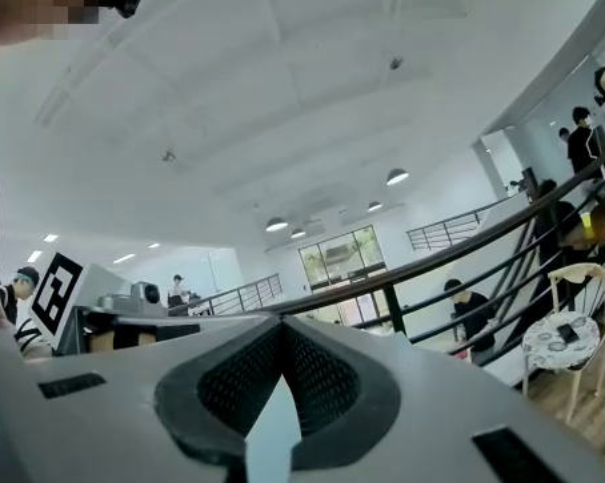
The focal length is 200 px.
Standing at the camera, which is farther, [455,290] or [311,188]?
[311,188]

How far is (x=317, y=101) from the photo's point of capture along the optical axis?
9.915ft

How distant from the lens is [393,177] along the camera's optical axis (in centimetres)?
431.8

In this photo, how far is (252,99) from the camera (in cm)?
252.5

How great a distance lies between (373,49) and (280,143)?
2450 mm

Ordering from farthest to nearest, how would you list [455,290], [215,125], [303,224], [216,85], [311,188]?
1. [303,224]
2. [311,188]
3. [215,125]
4. [216,85]
5. [455,290]

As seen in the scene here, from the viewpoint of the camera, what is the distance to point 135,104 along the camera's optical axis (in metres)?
1.71

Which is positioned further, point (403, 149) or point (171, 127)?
point (403, 149)

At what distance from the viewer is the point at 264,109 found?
9.276 feet

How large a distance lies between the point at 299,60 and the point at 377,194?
5.62 m

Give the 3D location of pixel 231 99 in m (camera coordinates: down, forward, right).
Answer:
(-2.076, 2.379, -1.014)

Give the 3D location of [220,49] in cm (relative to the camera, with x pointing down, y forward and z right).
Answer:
(-219.0, 157.6, -89.8)

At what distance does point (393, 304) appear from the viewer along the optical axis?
3.434 ft

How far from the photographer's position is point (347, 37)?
1872mm

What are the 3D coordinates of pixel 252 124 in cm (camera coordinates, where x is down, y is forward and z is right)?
(-205.3, 308.4, -85.4)

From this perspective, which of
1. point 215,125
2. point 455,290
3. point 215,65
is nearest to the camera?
point 455,290

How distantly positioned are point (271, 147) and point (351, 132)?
189.3 centimetres

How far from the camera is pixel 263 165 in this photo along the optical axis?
441.7 cm

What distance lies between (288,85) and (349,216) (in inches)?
209.67

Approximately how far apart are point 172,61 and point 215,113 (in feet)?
3.61

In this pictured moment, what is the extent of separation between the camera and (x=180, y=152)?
10.057ft

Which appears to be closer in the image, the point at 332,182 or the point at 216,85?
the point at 216,85

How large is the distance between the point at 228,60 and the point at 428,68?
353.5cm
